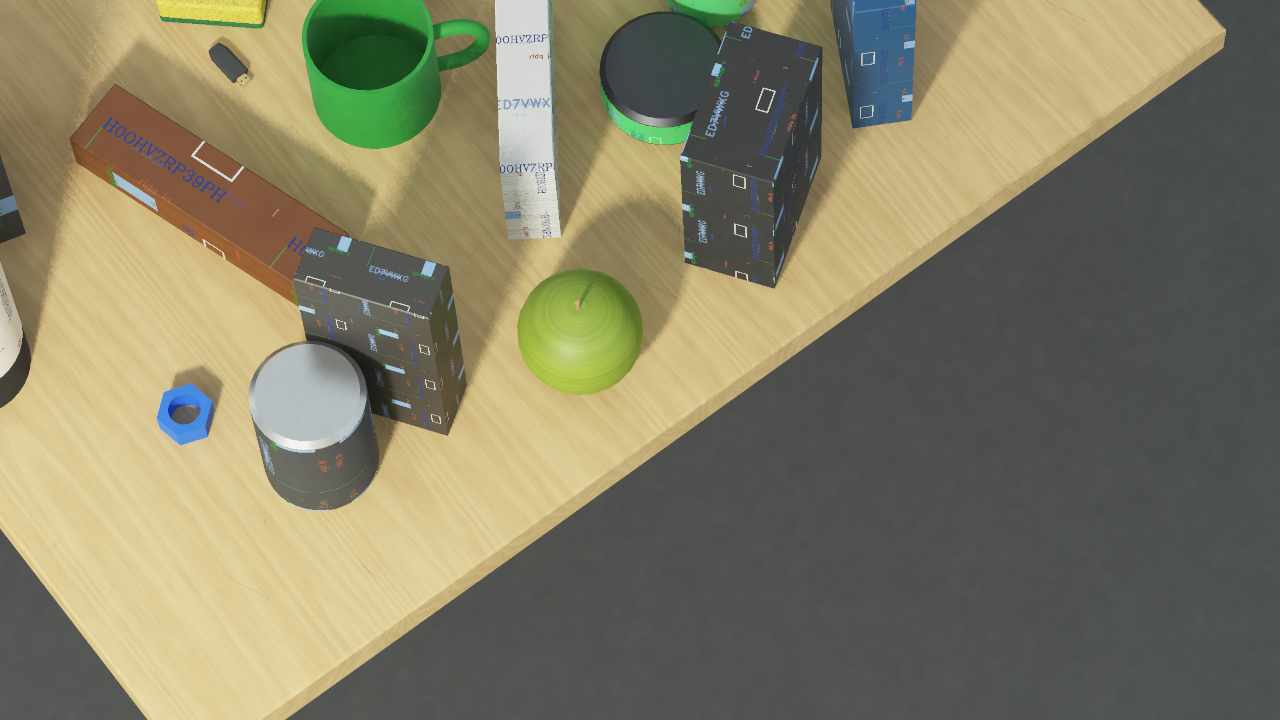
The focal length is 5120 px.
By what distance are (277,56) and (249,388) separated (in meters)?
0.305

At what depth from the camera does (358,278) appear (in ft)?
10.266

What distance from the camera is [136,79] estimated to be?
3395mm

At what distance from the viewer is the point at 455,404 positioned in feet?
10.759

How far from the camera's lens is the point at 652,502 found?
3.929m

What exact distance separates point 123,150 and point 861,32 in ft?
1.610

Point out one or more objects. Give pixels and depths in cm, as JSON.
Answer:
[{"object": "can", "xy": [657, 75], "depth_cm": 334.6}]

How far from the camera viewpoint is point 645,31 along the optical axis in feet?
11.022

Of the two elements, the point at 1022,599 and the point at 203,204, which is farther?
the point at 1022,599

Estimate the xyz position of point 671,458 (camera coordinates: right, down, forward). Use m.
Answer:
(0.024, 0.076, 3.943)

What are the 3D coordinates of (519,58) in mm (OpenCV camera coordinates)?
(-77, -193, 3279)

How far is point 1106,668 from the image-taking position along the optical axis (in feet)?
12.678

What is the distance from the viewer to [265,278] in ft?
10.890

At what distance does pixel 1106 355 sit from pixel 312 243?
100.4 cm

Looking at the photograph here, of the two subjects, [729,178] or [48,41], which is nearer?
[729,178]

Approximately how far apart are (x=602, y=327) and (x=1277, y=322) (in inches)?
35.55

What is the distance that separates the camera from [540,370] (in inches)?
128.05

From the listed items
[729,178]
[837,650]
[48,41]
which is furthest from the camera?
[837,650]
